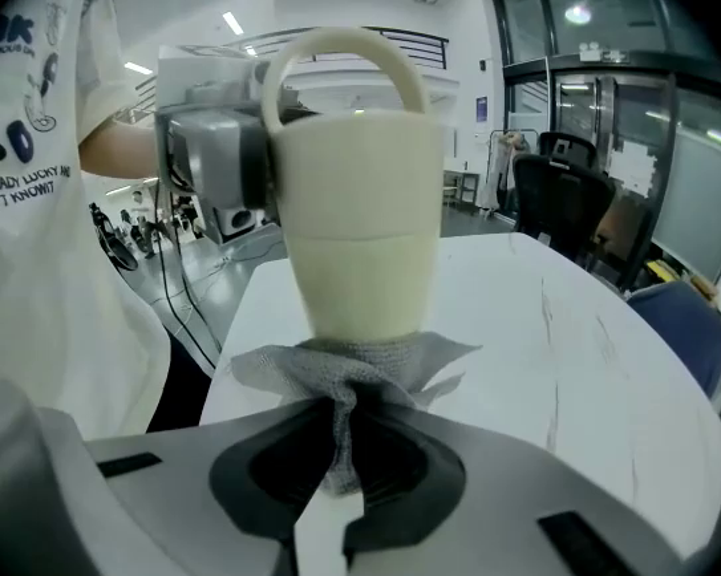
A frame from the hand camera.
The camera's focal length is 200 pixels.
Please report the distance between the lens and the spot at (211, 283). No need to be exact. 74 in
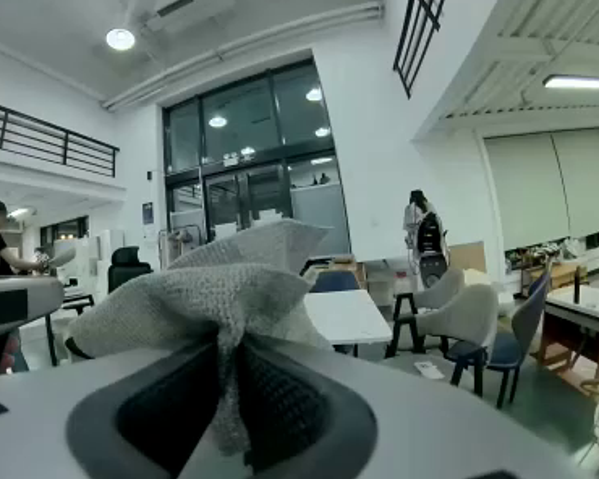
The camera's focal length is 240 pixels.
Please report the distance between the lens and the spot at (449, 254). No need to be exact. 103 in
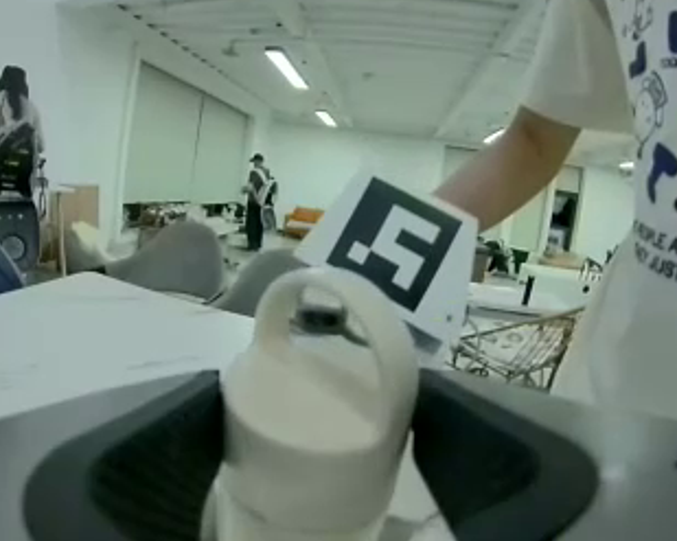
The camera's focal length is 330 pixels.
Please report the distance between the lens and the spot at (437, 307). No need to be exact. 6 in
